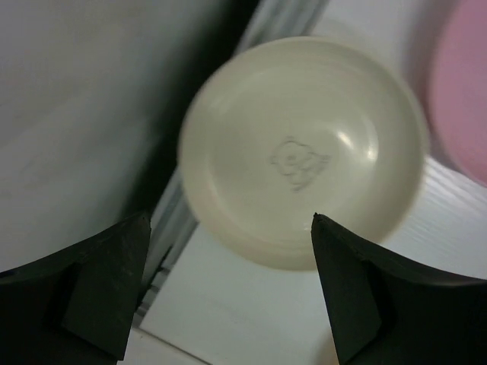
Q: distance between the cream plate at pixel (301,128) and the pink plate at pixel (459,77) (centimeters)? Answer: 12.4 cm
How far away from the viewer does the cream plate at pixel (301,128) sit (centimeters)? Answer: 25.5 cm
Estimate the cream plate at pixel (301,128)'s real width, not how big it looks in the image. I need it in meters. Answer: 0.202 m
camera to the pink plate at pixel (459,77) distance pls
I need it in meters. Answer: 0.226 m
